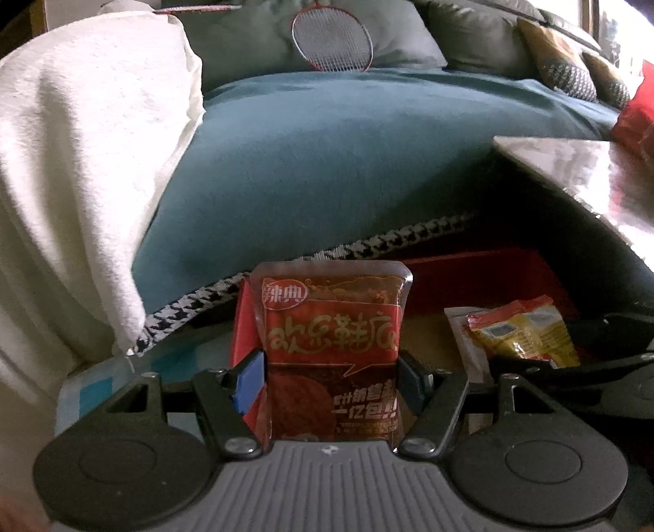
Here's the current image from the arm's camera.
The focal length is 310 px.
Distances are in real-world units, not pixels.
As the crow flies, the spot at 113,188 to the spot at 406,201 is twenty-four centimetres.
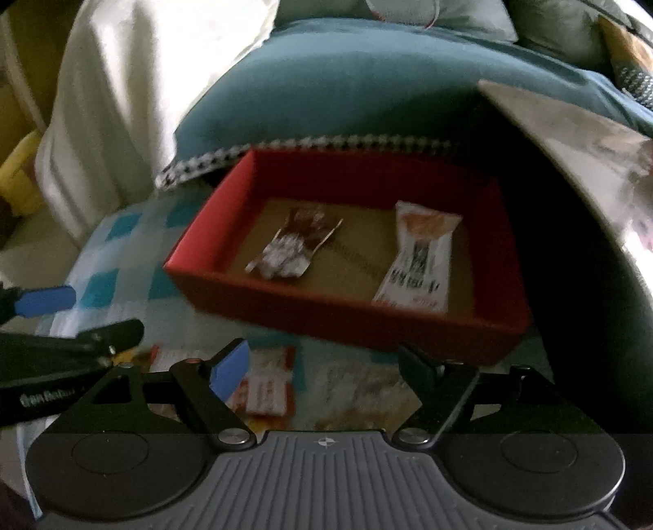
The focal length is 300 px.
As the crow flies, the spot at 166,194 to the spot at 212,374 is forty centimetres.
